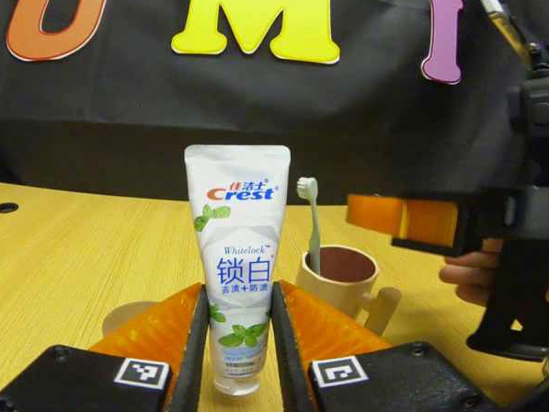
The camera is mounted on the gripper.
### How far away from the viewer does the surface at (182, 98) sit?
~49 centimeters

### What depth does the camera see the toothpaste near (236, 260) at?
~12 centimeters

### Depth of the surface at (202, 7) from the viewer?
~43 centimeters

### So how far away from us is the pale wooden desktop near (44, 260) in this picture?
~30 centimeters

